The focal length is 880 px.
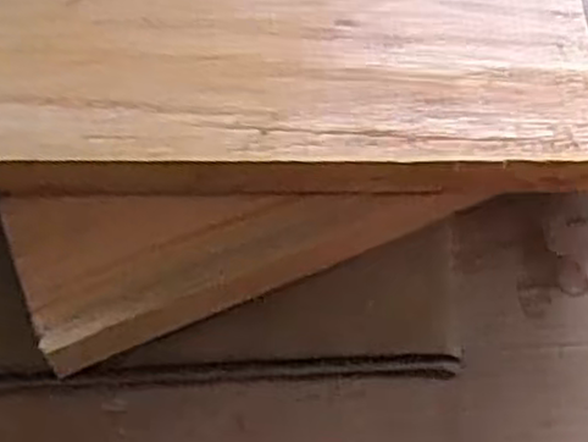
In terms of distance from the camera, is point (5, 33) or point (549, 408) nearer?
point (549, 408)

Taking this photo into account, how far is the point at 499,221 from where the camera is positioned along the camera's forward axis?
34.7 cm

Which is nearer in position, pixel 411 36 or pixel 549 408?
pixel 549 408

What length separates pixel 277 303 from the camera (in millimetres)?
330

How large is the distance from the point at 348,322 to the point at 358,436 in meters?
0.041

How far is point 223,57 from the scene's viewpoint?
34.3 cm

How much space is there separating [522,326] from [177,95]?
15.6cm

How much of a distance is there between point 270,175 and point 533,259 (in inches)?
4.32

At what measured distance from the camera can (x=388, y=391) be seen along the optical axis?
1.032 feet

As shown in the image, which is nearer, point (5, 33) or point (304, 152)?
point (304, 152)

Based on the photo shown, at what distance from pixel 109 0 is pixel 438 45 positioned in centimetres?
13.3

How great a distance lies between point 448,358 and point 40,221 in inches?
6.07

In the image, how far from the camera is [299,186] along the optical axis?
0.323 metres

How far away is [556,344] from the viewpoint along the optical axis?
0.322 m

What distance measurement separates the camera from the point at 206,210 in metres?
0.327

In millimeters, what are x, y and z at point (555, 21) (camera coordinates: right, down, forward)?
(108, -82, 349)

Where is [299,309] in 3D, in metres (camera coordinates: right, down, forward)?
(0.002, 0.033, 0.328)

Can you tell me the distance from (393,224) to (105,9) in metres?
0.143

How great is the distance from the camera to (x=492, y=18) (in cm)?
35.2

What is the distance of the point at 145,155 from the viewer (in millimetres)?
316

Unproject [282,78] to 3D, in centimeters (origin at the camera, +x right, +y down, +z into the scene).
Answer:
(-0.4, -5.4, 33.3)
